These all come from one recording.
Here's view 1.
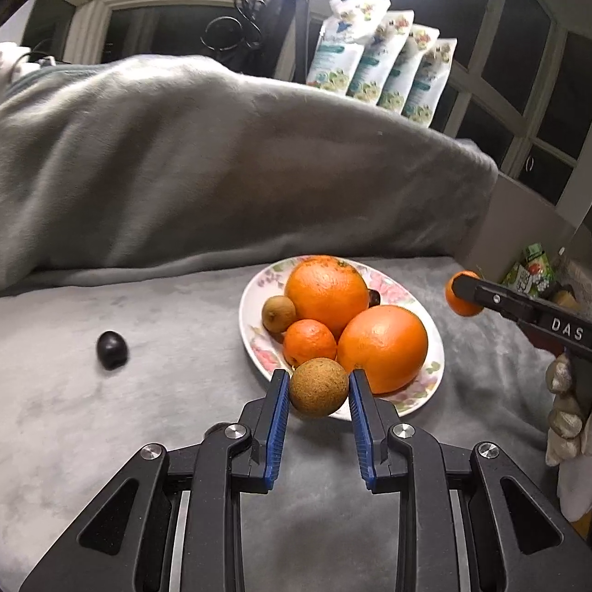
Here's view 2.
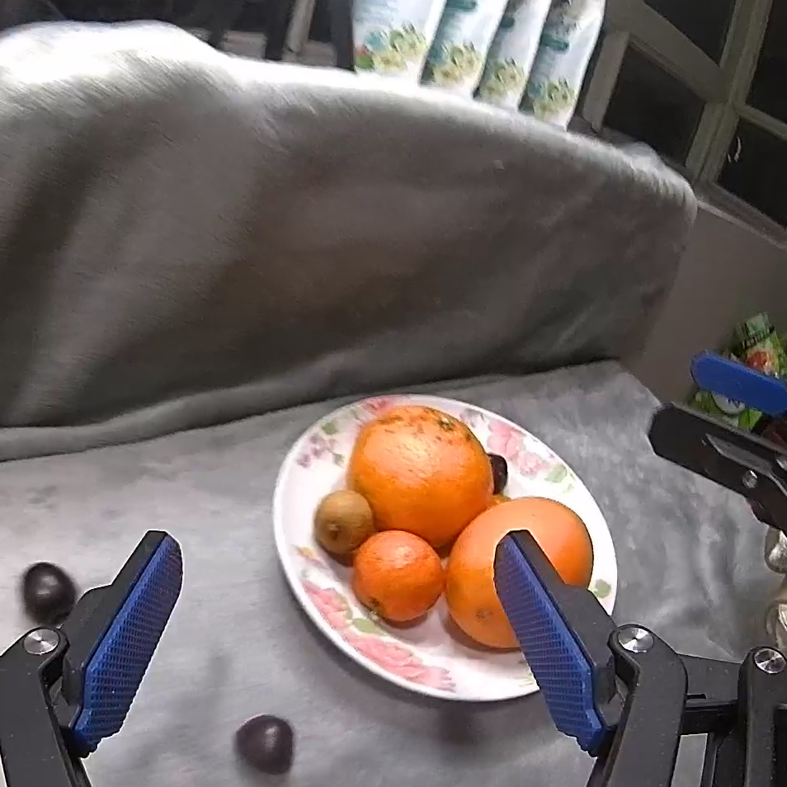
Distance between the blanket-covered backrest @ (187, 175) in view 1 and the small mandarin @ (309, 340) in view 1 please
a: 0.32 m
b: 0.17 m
b
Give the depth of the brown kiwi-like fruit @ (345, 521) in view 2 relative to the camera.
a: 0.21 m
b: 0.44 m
a
